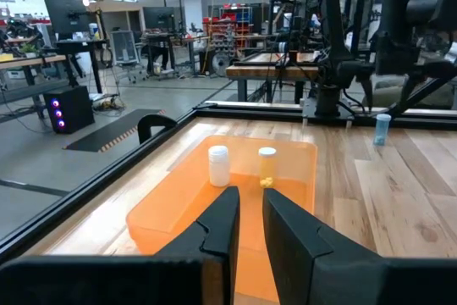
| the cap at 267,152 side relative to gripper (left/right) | right |
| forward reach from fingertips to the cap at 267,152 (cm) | 31 |
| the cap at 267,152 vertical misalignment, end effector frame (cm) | down by 9 |
